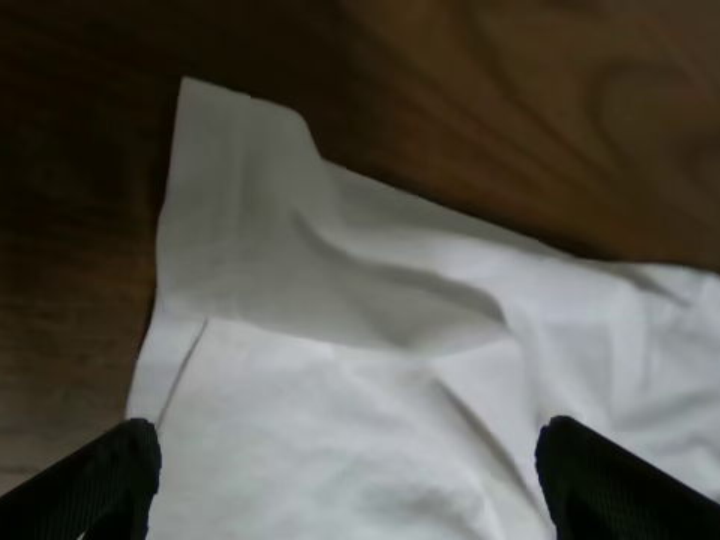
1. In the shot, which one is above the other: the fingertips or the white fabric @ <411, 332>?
the white fabric @ <411, 332>
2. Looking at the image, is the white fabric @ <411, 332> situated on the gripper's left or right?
right
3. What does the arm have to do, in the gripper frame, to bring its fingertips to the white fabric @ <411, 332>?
2.4 centimetres to the right / 3.0 centimetres down / 8.5 centimetres forward
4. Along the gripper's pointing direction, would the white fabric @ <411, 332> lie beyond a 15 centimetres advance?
no
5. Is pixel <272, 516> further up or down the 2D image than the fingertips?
down
